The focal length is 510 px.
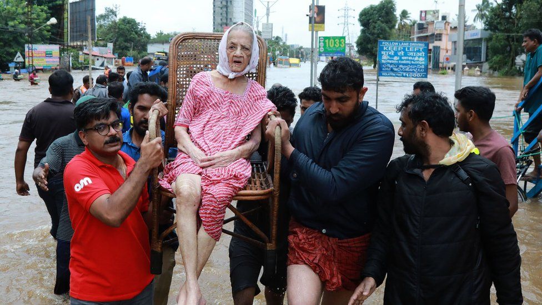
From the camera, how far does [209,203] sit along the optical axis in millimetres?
2605

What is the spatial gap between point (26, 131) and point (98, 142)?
272 centimetres

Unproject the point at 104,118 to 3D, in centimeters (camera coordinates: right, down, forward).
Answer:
(-85, -18, 258)

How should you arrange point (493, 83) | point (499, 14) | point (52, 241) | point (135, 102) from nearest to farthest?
point (135, 102) → point (52, 241) → point (493, 83) → point (499, 14)

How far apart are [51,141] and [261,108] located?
8.87 ft

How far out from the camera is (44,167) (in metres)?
3.63

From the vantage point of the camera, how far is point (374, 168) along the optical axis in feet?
8.50

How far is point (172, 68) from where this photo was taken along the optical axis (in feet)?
11.4

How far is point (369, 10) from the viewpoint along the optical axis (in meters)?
64.5

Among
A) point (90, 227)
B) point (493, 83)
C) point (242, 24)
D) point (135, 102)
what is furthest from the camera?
point (493, 83)

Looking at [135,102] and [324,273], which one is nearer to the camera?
[324,273]

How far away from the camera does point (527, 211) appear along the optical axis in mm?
6730

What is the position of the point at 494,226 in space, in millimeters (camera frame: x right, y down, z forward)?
(1053, 348, 2381)

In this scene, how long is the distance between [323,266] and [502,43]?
4545 cm

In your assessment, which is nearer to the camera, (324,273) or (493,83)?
(324,273)

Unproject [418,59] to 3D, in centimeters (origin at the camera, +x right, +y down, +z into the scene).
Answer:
(335, -212, 1148)

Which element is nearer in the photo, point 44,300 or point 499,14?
point 44,300

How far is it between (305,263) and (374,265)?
1.23ft

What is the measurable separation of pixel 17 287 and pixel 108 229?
2.77 metres

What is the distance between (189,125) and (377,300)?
2466mm

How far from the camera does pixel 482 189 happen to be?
2.34 metres

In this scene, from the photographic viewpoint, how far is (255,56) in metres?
3.15

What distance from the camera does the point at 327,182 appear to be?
100 inches
